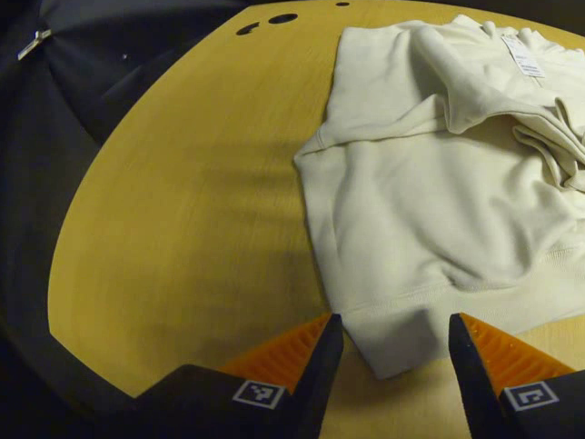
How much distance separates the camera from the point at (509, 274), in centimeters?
About 13.8 cm from the camera.
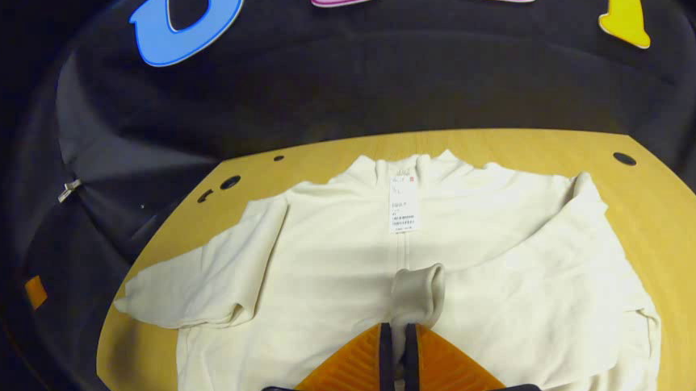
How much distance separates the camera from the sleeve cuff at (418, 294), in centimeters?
About 14.6 cm from the camera.
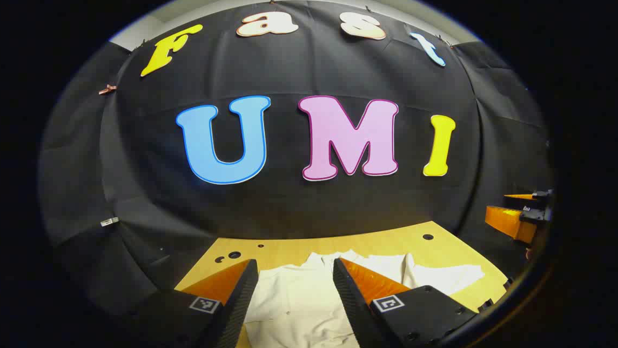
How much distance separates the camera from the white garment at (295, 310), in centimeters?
About 30.6 cm from the camera.
